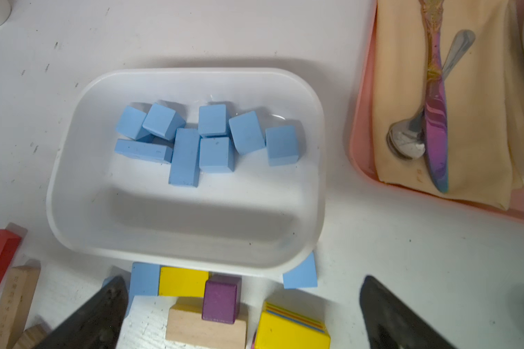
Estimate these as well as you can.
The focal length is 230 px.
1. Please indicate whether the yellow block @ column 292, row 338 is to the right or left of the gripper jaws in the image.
Right.
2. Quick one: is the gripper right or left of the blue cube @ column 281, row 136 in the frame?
Left.
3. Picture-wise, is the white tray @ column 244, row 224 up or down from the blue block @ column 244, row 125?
Down.
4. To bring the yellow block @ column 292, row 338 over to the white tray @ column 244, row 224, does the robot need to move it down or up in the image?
Up.
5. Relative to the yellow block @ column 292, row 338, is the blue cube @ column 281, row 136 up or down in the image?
Up.
